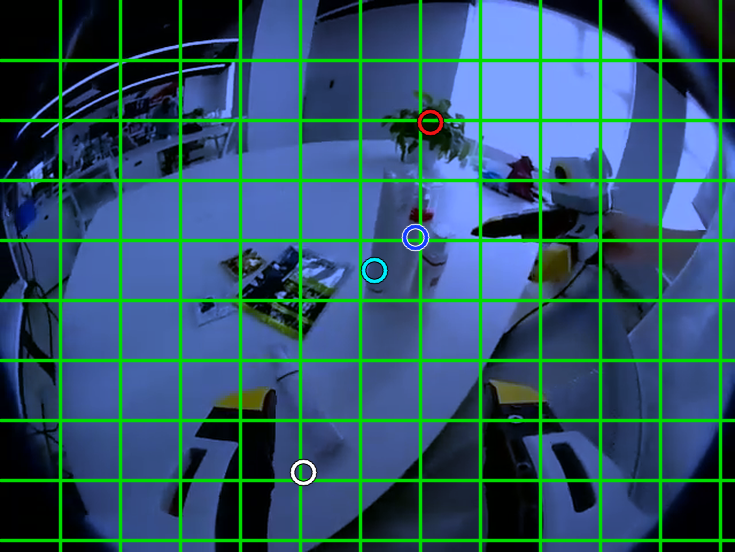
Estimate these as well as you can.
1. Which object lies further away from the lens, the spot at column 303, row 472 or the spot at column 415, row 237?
spot at column 415, row 237
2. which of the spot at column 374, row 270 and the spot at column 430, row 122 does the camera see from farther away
spot at column 430, row 122
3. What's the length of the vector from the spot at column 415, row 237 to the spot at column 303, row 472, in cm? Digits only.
28.4
